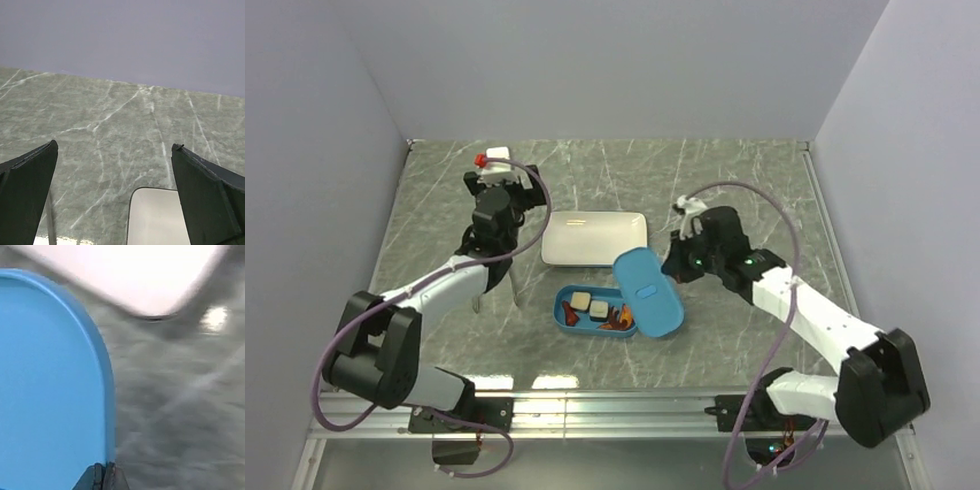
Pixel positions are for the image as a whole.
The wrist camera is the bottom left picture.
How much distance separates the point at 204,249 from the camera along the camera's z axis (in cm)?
22.9

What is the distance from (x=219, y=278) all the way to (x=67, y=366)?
0.445ft

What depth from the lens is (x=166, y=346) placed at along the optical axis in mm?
260

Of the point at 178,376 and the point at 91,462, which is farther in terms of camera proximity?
the point at 178,376

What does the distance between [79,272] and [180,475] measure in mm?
129

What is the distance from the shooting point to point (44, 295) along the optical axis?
5.80 inches

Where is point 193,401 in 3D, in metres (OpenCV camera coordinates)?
(0.041, 0.020, 0.253)

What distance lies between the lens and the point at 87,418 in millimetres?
151

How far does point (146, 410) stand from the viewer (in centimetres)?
26.1

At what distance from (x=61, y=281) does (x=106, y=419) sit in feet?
0.513

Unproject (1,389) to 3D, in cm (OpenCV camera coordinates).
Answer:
(-4.5, 0.8, 16.2)

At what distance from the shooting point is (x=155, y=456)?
0.844 ft

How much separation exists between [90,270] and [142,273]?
0.029 metres

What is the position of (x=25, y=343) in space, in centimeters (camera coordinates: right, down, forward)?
(-3.4, -0.8, 15.4)

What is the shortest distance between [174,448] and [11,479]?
11.2 centimetres

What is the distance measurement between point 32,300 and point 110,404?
4.4 centimetres

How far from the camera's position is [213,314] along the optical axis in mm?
253

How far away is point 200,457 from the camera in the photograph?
9.79 inches

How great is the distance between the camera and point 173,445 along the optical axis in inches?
10.00

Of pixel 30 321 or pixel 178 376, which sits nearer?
pixel 30 321
